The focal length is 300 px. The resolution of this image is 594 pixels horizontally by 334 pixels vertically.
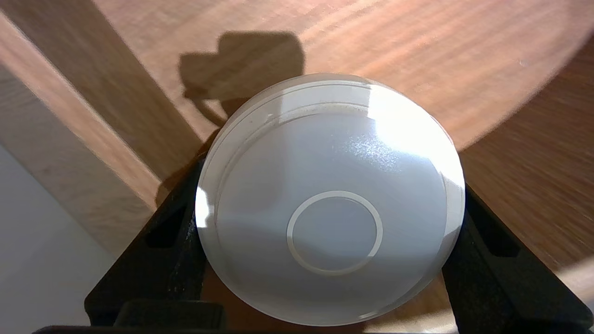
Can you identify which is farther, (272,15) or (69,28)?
(272,15)

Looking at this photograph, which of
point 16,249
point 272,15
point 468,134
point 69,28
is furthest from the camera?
point 16,249

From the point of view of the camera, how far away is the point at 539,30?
0.179 metres

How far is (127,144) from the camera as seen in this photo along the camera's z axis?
12.1cm

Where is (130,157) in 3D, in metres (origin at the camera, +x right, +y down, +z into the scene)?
(-0.068, -0.005, 0.122)

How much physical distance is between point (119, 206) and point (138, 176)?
0.797 meters

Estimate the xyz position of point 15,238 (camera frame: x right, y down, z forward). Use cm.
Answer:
(-59.9, 14.7, 63.5)

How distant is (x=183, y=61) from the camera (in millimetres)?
167

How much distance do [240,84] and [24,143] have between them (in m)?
0.819

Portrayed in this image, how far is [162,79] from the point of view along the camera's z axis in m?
0.170

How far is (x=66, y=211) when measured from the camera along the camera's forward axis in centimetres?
79.7

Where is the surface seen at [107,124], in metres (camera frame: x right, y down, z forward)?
(-0.074, -0.018, 0.117)

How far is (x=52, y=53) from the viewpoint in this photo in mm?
108

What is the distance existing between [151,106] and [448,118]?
0.588ft

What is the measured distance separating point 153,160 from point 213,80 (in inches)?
2.51

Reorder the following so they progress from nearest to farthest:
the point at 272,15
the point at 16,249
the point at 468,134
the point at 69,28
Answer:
1. the point at 69,28
2. the point at 272,15
3. the point at 468,134
4. the point at 16,249

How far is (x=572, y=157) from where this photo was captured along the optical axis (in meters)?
0.159

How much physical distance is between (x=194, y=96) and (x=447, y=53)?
5.97 inches

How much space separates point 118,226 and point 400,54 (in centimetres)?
88.7

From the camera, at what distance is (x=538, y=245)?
5.56 inches

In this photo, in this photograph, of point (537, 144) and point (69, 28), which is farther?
point (537, 144)

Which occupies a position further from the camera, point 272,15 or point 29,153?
point 29,153

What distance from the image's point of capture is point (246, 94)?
7.02 inches
